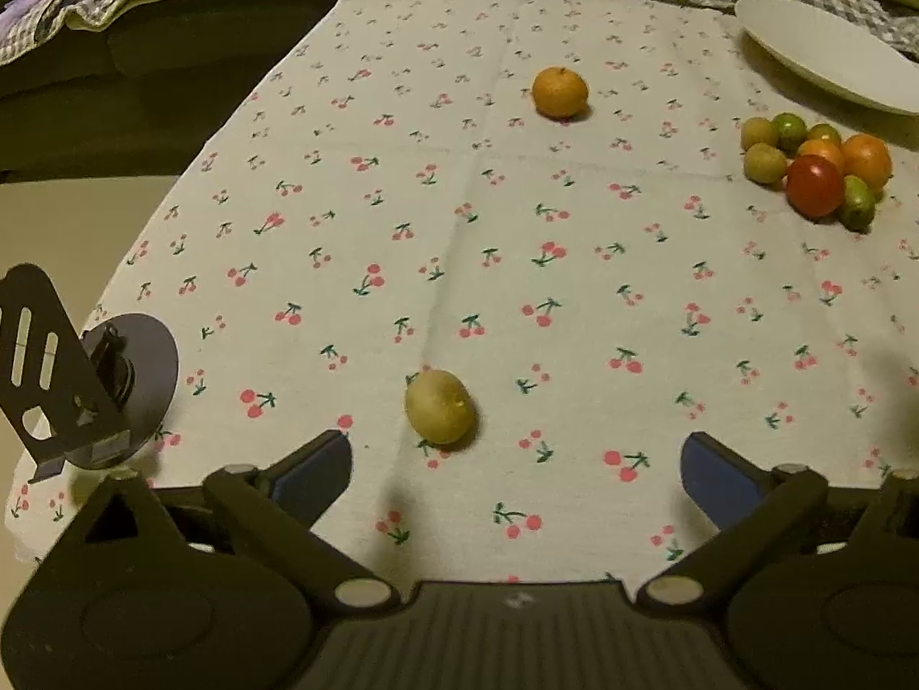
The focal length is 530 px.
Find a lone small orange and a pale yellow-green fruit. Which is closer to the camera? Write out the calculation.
Lone small orange: at (560, 95), depth ≈ 31.5 cm
Pale yellow-green fruit: at (439, 407), depth ≈ 18.7 cm
Compare the depths: 18.7 < 31.5
Answer: pale yellow-green fruit
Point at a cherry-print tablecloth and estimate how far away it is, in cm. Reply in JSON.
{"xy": [526, 262], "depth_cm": 25.3}
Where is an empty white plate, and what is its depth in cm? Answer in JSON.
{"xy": [835, 54], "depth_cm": 42.3}
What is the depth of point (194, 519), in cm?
8.1
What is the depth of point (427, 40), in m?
0.393
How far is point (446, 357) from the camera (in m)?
0.220
